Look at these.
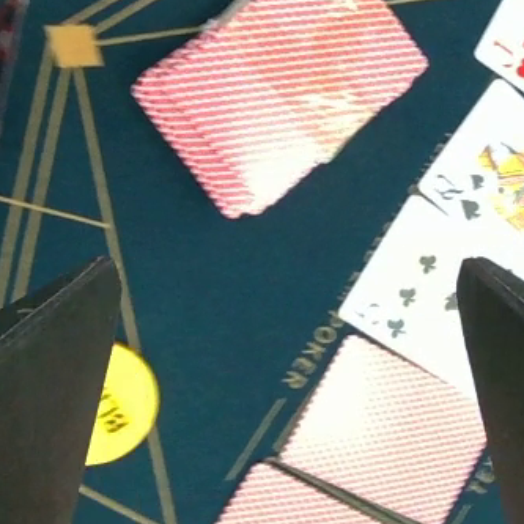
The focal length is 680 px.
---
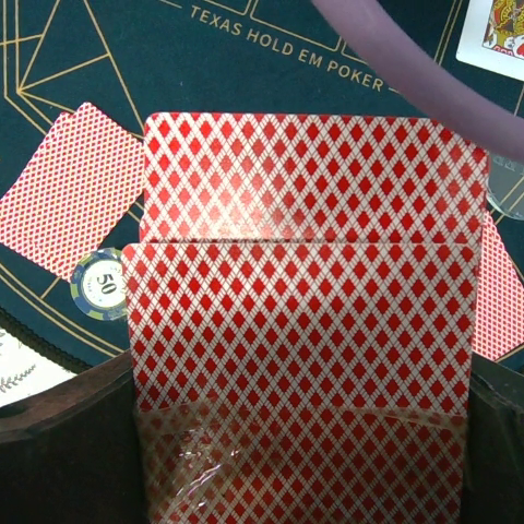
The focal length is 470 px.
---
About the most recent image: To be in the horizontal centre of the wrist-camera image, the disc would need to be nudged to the right.
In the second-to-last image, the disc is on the left.
